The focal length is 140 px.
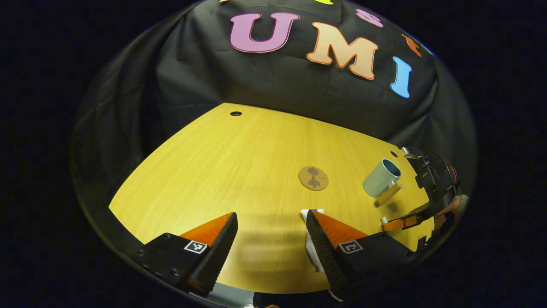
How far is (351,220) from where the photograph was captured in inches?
9.28

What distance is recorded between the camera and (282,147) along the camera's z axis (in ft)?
1.36

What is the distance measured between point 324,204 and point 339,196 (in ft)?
0.17

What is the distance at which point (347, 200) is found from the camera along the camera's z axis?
28.2 cm

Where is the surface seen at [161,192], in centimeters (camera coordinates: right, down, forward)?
(-24.0, 8.6, 21.0)

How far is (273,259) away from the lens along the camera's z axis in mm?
162

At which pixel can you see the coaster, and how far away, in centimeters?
[313, 178], 32.6 centimeters

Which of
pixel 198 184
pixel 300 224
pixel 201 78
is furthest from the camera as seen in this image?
pixel 201 78

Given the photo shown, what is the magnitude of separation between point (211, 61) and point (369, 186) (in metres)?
0.83

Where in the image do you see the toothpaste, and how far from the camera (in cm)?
(313, 254), 16.2 cm

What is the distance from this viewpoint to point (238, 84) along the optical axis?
0.55 m

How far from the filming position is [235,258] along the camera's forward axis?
0.15 metres

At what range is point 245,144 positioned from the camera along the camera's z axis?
393 millimetres

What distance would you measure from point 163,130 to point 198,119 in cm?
34.3

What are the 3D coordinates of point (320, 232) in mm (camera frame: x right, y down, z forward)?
(40, 74, 96)

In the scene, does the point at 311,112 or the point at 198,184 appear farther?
the point at 311,112

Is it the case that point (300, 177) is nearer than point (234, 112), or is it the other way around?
point (300, 177)

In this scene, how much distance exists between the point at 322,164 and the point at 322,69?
1.507 feet

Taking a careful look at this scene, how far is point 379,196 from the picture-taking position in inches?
11.18
